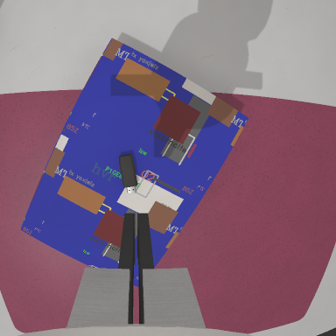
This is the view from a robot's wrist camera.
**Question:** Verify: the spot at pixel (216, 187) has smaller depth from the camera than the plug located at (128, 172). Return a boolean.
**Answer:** False

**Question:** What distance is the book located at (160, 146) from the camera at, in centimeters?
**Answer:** Approx. 21.8 cm.

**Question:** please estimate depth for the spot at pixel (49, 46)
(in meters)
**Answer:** Approx. 0.208 m.

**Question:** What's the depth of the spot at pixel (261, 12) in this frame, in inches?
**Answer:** Approx. 8.9 in.

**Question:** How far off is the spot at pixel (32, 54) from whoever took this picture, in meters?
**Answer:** Approx. 0.207 m.

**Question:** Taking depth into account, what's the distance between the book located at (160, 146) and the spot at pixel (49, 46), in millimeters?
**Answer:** Approx. 153 mm.

